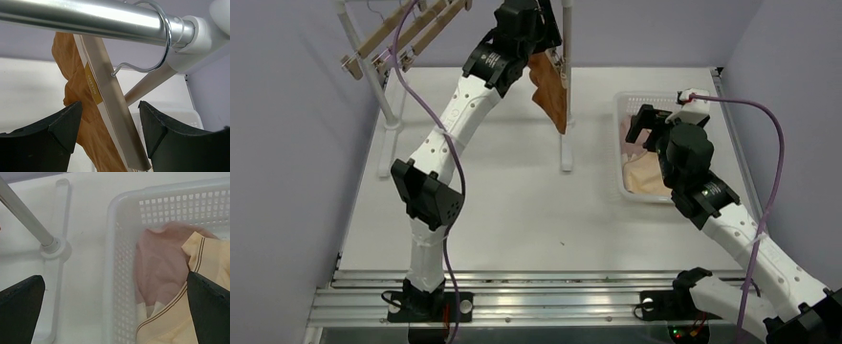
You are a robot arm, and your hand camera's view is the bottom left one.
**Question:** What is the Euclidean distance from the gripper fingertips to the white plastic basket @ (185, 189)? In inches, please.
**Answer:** Around 11.5 in

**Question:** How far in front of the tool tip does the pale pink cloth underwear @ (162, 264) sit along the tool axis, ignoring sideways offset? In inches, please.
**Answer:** Around 6.2 in

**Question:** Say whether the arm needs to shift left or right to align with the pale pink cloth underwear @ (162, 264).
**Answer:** Right

